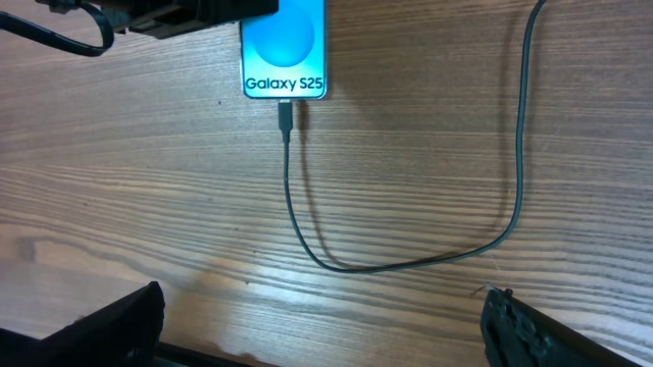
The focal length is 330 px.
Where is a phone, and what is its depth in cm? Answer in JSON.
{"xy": [282, 36], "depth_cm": 25.6}
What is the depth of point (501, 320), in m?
0.09
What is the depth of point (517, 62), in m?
0.23
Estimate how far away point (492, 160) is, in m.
0.25
